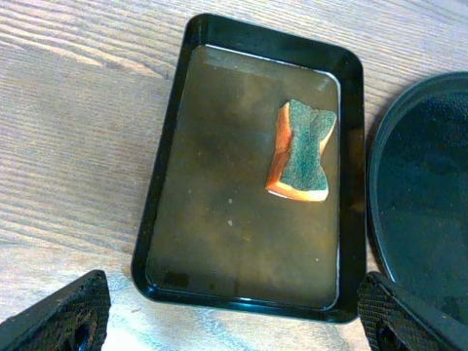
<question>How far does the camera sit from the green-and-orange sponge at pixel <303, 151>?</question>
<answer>0.299 metres or so.</answer>
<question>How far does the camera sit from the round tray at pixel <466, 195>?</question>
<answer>0.351 metres or so.</answer>
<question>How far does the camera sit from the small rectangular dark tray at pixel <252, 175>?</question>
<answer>0.309 metres or so.</answer>
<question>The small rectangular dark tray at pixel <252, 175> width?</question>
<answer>Around 0.195 metres, I'd say.</answer>
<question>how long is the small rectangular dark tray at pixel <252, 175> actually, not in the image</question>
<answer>About 0.274 metres.</answer>
